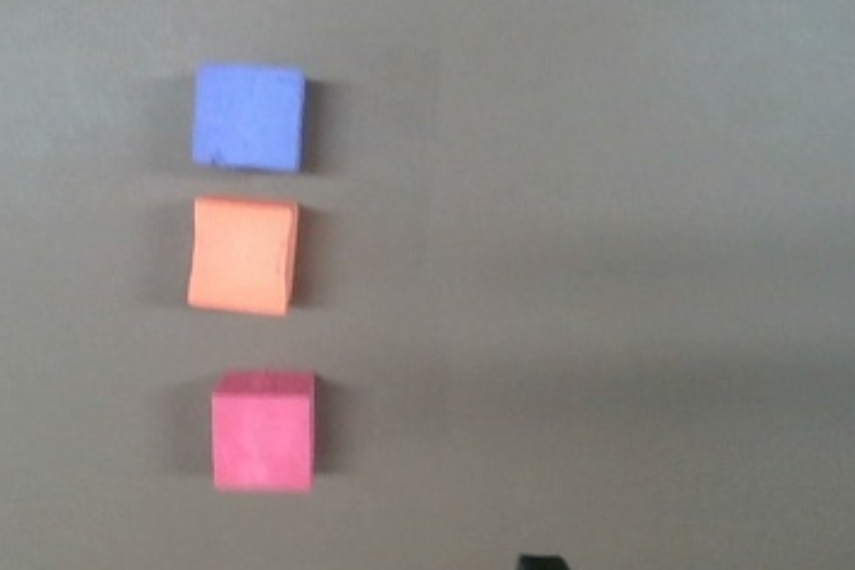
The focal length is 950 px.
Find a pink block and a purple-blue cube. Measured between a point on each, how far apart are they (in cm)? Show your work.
Pink block: pixel (266, 410), depth ≈ 57.2 cm
Purple-blue cube: pixel (249, 113), depth ≈ 55.3 cm
Difference in the image plane ≈ 17.7 cm
Depth difference = 57.2 - 55.3 = 1.9 cm
Total distance = √(difference in the image plane² + depth difference²) = √(17.7² + 1.9²) = 17.8 cm
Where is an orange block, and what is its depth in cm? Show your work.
Pixel: (244, 239)
Edges: (238, 310), (247, 200)
Span in pixels = √((247 - 238)² + (310 - 200)²) = 110 px
Real span ≈ 6.5 cm
Distance from the camera = focal length · real span / span in pixels = 950 · 6.5 / 110 = 56.1 cm
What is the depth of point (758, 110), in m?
0.593
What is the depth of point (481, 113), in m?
0.602
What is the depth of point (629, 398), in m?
0.618
